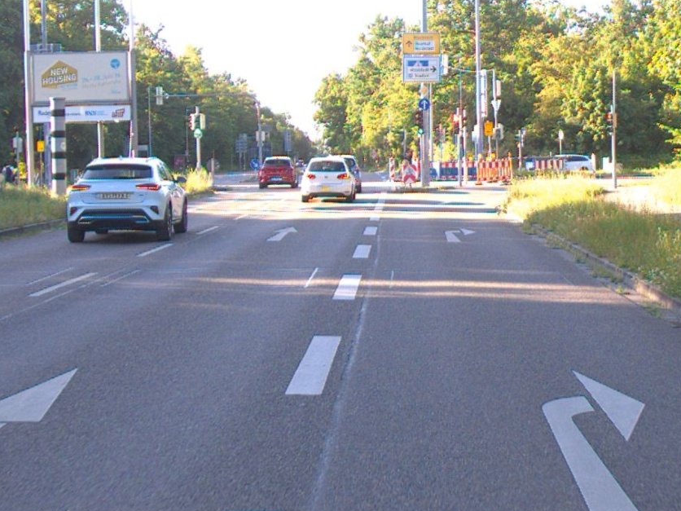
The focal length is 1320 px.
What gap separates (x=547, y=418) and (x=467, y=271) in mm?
10349

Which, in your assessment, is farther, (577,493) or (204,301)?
(204,301)

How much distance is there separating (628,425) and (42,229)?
73.5ft

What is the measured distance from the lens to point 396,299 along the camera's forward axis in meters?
14.9

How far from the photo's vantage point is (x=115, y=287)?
16598 millimetres

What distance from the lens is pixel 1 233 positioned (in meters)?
26.1

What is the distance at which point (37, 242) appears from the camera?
84.3 feet

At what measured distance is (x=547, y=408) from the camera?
8312 millimetres

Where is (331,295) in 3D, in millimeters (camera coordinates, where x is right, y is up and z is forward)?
(-99, -434, 15265)

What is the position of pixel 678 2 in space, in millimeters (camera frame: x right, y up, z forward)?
(8459, 6015, 32043)

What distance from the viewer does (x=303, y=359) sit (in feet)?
34.9

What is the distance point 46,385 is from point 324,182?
35.6 m

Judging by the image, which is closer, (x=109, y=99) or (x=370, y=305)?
(x=370, y=305)

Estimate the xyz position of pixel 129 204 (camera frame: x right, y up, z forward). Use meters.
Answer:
(-3.67, 0.86, 23.48)

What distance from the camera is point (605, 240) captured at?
20002 millimetres

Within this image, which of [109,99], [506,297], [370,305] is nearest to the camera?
[370,305]

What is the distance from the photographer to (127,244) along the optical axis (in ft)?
81.2

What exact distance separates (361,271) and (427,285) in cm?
197

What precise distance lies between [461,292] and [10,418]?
319 inches

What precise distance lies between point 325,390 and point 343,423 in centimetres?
114

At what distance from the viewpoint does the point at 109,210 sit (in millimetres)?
23412

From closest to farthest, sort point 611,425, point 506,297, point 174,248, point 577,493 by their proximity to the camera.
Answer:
point 577,493, point 611,425, point 506,297, point 174,248
